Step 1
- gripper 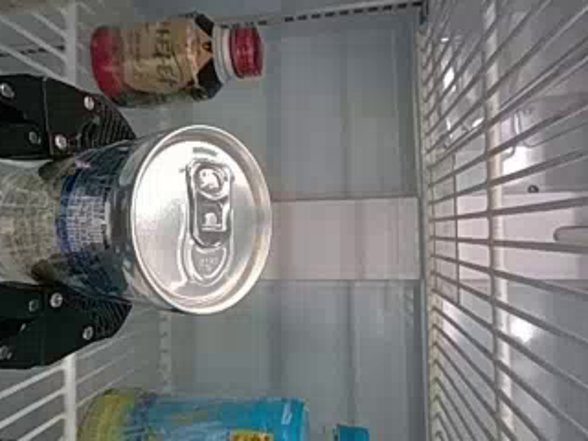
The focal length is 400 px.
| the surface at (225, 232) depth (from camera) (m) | 0.12 |
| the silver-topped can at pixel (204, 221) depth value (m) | 0.11 |
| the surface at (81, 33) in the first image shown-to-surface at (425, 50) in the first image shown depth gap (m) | 0.11 |
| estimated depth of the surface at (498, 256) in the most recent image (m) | 0.24 |
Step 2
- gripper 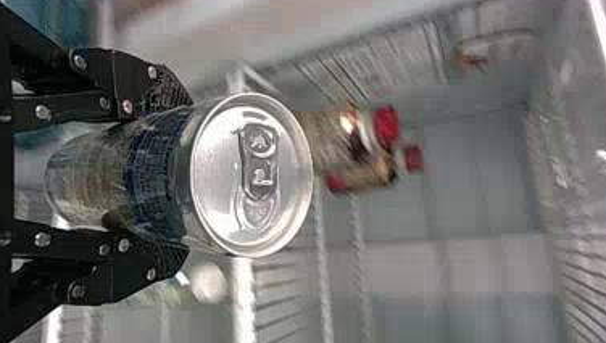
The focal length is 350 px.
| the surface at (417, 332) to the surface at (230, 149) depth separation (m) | 0.44 |
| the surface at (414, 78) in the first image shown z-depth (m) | 0.43 |
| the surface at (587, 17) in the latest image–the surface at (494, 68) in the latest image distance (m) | 0.18 |
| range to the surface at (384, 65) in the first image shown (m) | 0.44 |
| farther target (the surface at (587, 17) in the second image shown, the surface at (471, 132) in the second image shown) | surface at (471, 132) in the second image shown |
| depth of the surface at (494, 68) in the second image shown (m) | 0.40 |
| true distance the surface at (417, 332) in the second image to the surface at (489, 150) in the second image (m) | 0.31 |
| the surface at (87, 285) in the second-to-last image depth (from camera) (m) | 0.12 |
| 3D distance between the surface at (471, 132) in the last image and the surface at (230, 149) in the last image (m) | 0.54 |
